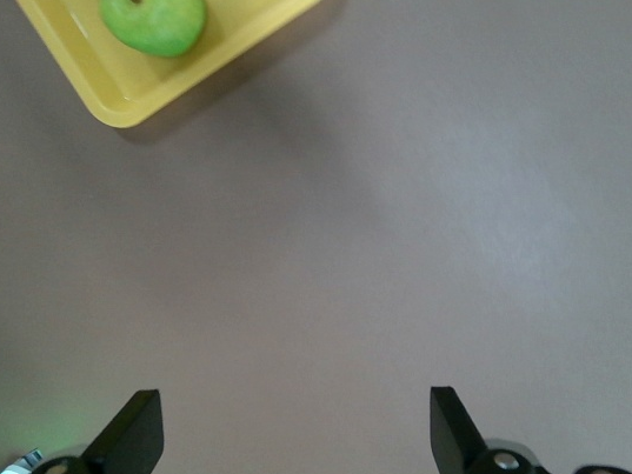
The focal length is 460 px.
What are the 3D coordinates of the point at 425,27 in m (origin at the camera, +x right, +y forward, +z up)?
(0.095, 0.389, 0.182)

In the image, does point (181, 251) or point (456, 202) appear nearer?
point (456, 202)

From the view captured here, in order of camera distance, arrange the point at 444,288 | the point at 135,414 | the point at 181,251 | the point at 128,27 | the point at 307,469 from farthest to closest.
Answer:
the point at 307,469 → the point at 181,251 → the point at 444,288 → the point at 128,27 → the point at 135,414

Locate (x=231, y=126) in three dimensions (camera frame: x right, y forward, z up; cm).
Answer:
(-8.1, 43.6, 10.6)

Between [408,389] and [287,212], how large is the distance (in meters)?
0.224

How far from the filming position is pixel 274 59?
415 mm

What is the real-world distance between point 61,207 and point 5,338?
18.5cm

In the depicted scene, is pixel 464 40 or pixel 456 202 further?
pixel 456 202

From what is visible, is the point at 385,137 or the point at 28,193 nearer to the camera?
the point at 385,137

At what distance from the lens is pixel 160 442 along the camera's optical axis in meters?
0.150

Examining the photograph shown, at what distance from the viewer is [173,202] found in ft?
1.523

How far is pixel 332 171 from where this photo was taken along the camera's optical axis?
1.418ft

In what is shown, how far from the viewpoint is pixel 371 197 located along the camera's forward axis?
433 mm

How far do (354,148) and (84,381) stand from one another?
0.412 m

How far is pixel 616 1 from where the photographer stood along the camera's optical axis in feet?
1.187

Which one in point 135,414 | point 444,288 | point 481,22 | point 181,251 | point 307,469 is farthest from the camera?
point 307,469

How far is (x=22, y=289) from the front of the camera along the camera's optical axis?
51.8 centimetres

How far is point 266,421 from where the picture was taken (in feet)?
1.678

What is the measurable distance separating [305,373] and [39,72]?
1.341ft

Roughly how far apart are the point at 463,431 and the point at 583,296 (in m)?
0.375

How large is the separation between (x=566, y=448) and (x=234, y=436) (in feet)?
1.171

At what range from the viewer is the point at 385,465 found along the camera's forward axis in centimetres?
50.2

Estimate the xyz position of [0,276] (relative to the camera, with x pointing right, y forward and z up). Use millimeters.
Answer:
(-356, 518, -45)
